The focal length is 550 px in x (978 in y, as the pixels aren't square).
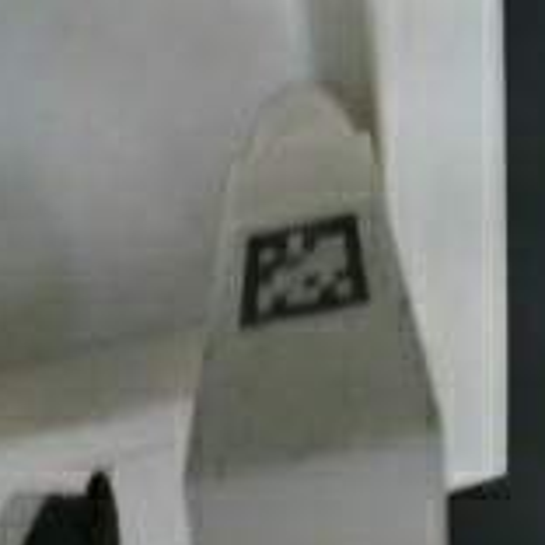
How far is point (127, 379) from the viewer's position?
0.156 m

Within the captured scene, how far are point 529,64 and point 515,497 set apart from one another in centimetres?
8.2

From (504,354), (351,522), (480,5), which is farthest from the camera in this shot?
(504,354)

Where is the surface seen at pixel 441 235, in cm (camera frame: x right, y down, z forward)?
(4.1, -0.5, 13.0)

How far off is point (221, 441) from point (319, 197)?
0.140ft

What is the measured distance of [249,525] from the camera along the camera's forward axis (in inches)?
2.91

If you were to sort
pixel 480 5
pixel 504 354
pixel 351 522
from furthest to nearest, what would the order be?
pixel 504 354 → pixel 480 5 → pixel 351 522

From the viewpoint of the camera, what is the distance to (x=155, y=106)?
0.500 ft

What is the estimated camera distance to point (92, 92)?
152mm

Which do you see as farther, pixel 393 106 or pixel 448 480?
pixel 448 480

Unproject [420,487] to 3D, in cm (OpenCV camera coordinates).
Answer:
(1.9, 1.6, 7.1)

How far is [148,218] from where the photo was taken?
0.160 meters

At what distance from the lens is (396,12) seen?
0.118 meters

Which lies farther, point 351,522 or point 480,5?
point 480,5

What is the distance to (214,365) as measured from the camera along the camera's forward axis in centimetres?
8.4

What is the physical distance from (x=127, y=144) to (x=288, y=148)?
53mm

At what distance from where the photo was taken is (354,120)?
149mm

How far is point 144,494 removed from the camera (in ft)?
0.493

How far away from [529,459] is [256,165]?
0.113 metres

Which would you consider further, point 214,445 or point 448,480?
point 448,480

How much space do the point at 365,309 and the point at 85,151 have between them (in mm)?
100

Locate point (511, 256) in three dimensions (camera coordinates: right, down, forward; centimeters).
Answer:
(7.1, -0.3, 16.0)

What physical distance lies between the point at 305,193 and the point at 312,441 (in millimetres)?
44
